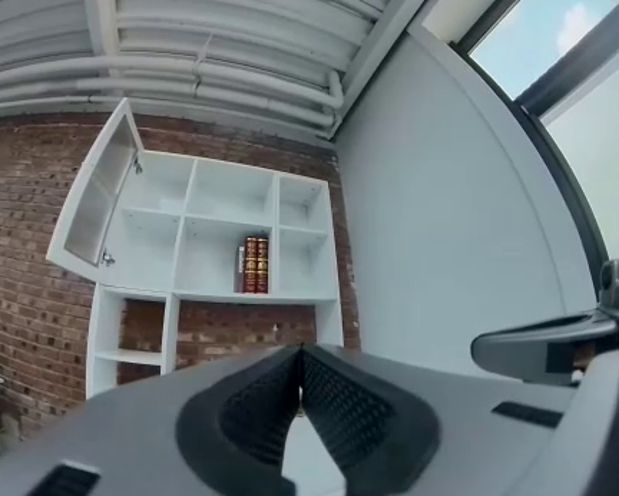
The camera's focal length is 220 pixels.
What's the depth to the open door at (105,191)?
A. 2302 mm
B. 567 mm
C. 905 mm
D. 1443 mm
B
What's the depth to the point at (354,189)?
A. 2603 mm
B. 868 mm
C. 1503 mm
C
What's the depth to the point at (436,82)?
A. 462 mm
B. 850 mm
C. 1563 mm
B
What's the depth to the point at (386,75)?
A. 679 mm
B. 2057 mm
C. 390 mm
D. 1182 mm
D
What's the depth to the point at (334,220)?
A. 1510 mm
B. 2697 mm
A
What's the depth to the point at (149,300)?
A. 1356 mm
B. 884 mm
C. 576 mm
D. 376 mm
B
